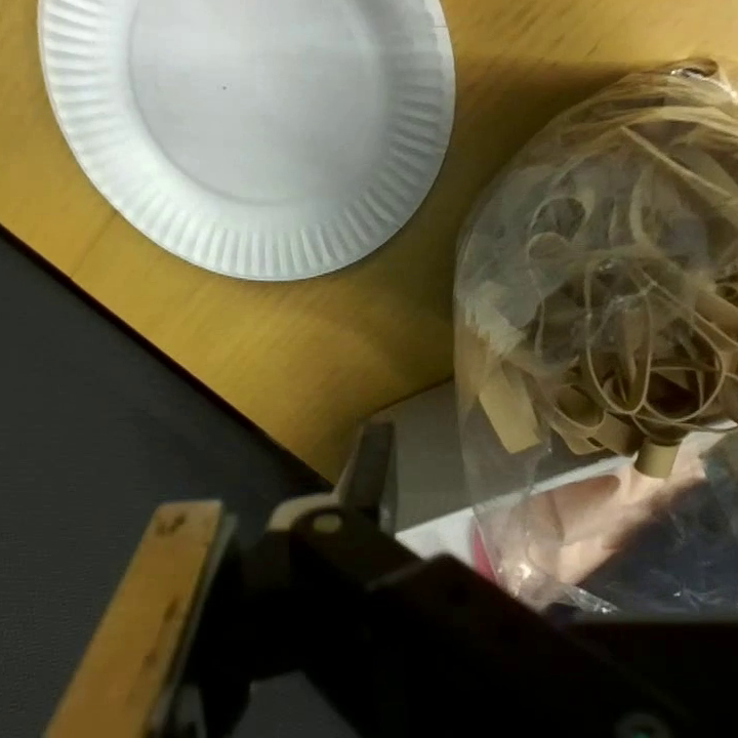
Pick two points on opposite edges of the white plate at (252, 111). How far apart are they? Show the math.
True size: about 21.9 cm
Opposite edges: (67, 140), (447, 140)
Apparent size = 447 - 67 = 380 px
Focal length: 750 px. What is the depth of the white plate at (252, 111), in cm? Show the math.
Distance from the camera = focal length * true size / apparent size = 750 * 21.9 / 380 = 43.2 cm
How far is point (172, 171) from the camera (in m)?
0.442
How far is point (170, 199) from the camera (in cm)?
44.7
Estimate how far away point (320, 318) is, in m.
0.479
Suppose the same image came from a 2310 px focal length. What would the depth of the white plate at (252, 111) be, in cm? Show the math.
Distance from the camera = focal length * true size / apparent size = 2310 * 21.9 / 380 = 133.1 cm
